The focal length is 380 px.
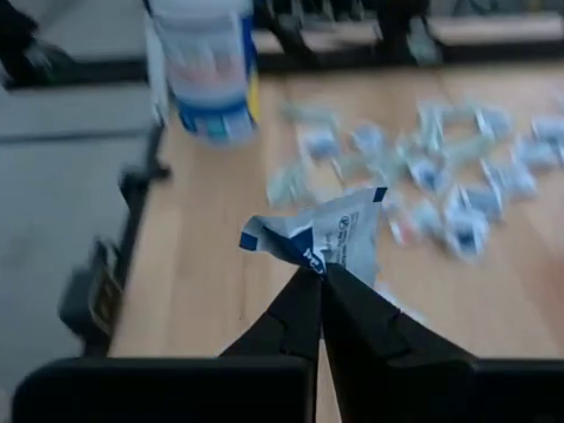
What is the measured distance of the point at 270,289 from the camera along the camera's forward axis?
354mm

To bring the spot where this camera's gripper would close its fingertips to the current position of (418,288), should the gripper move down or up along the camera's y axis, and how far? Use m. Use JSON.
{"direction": "down", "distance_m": 0.052}

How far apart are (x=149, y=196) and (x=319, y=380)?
0.910ft

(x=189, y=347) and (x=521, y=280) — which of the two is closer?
(x=189, y=347)

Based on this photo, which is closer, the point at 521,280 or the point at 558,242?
the point at 521,280

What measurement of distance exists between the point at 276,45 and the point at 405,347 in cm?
68.1

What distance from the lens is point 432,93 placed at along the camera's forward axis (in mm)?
581

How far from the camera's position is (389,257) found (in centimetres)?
37.5

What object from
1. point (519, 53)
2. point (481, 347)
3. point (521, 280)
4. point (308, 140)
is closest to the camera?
point (481, 347)

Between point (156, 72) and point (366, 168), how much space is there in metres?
0.318

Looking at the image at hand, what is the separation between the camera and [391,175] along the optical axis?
0.452 metres

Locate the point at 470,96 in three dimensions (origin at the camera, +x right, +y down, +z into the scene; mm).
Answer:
(285, -173, 573)

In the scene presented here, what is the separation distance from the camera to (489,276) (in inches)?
14.12

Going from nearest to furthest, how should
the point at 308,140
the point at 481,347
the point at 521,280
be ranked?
the point at 481,347, the point at 521,280, the point at 308,140

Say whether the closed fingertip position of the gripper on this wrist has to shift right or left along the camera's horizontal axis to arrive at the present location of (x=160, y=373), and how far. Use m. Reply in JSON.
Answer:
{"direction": "left", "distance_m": 0.021}

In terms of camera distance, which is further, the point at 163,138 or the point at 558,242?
the point at 163,138

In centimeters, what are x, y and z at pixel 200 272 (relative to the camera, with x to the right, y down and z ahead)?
(-8.0, 5.9, 36.9)

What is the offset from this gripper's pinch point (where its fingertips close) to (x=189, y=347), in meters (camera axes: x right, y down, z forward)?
(-0.087, 0.095, 0.208)

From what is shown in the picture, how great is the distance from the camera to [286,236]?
9.7 cm

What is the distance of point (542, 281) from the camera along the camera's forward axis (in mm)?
354

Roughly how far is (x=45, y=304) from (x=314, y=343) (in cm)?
146.7

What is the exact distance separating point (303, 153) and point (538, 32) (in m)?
0.546

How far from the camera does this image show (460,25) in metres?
0.724

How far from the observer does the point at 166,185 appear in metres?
0.456

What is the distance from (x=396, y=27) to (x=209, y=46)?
1.131 ft

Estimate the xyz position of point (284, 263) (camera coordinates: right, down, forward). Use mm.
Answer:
(3, 51, 374)

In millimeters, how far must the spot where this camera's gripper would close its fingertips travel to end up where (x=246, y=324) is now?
239
